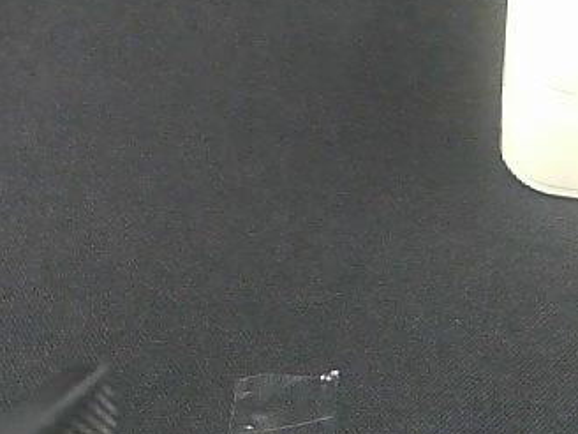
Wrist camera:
how far between the surface at (143, 260) and the surface at (106, 126)
Report lengths in cm.
Answer:
My estimate is 9.4 centimetres.
Please tell me the depth of the mat at (182, 74) as seen from the camera. Report lengths in cm. If it isn't there, say "None".
Answer:
Depth: 50.6 centimetres.
Answer this for the image: the surface at (526, 246) closer to the camera than the surface at (185, 37)?
Answer:
Yep
